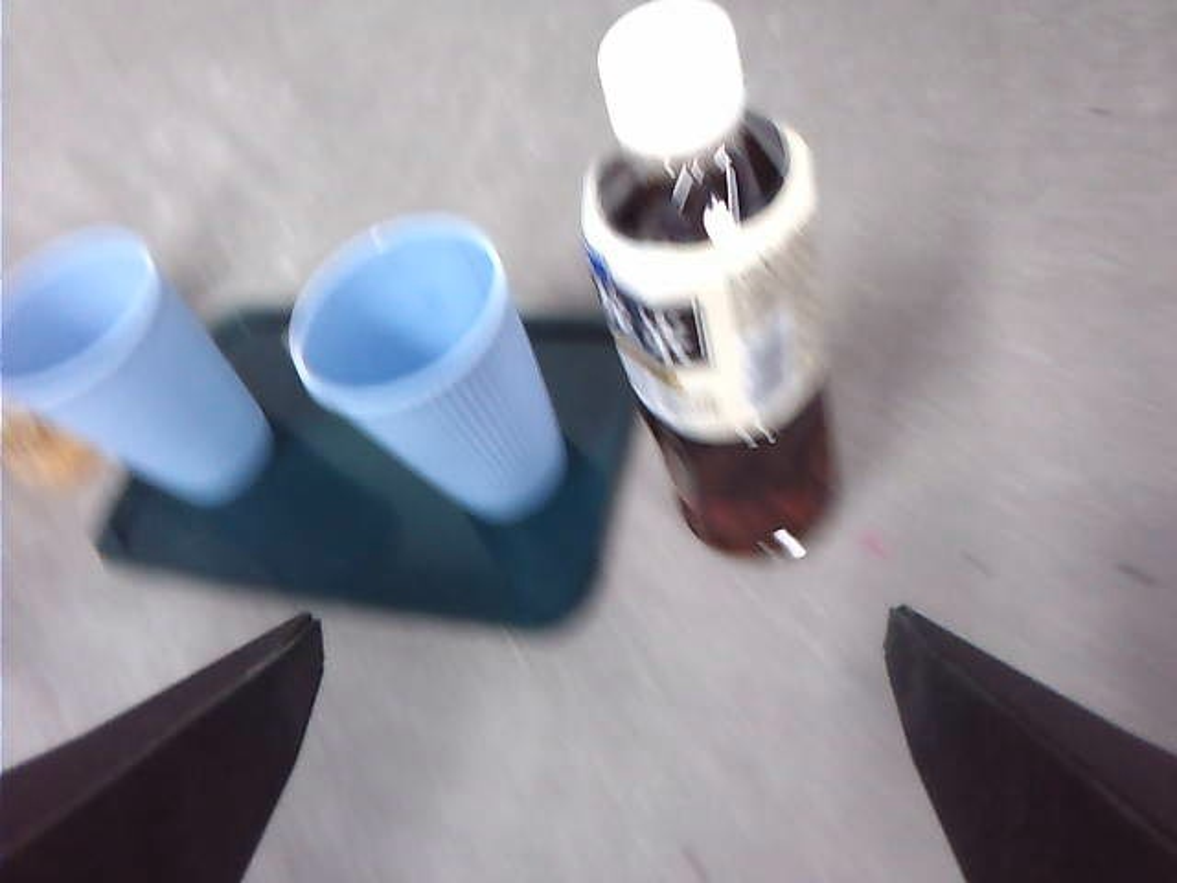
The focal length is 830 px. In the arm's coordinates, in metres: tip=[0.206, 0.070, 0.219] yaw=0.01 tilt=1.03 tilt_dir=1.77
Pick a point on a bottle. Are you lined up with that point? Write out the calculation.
Bottle: pixel (696, 216)
Where the gripper would land if lowered vertically: (781, 866)
Error right in the image: about 0.016 m (measured in the arm's xy plane; from this camera angle, the point appears left of the landing spot)
Error up in the image: about 0.115 m
Image right, in the arm's axes = (cos(yaw), sin(yaw)) = (cos(0.01), sin(0.01)) = (1.000, 0.010)
Image up, in the arm's axes = (-sin(yaw), cos(yaw)) = (-0.010, 1.000)
Move = error right * image right + error up * image up = 0.016 * (1.000, 0.010) + 0.115 * (-0.010, 1.000) = (0.015, 0.115) m
New position = tip + move = (0.206, 0.070) + (0.015, 0.115) = (0.221, 0.185) m
Distance to move = sqrt(0.015^2 + 0.115^2) = 0.116 m
Lined up (within 0.02 m)? 0.116 >= 0.02, so no
